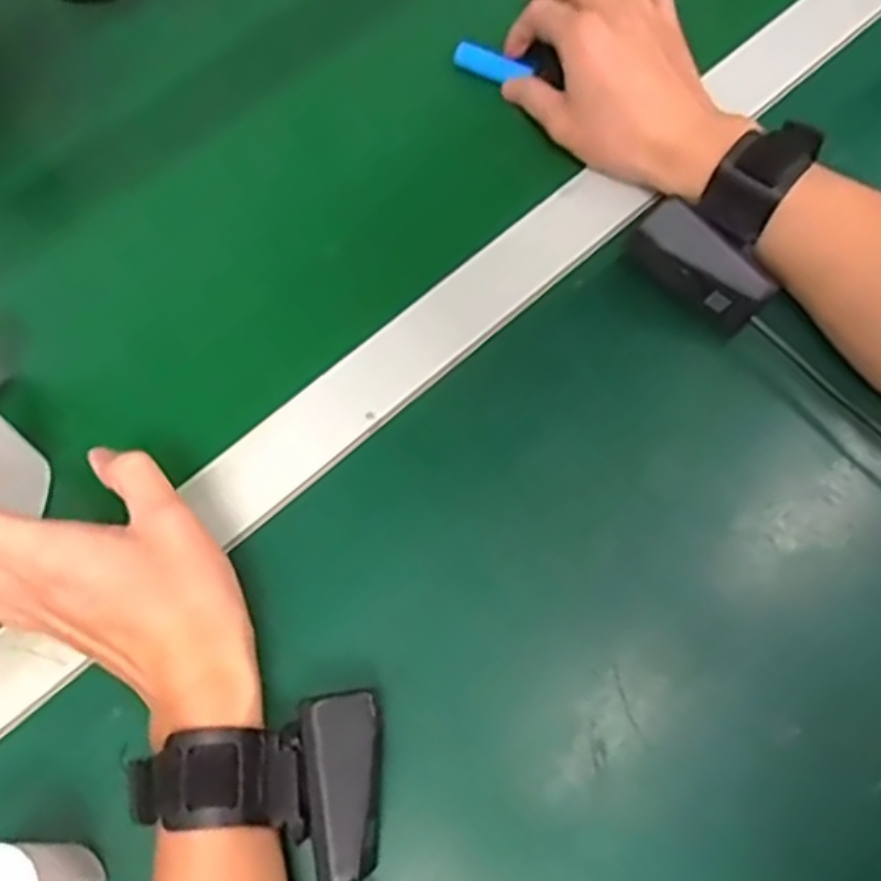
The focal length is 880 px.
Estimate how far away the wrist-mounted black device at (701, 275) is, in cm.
43.5
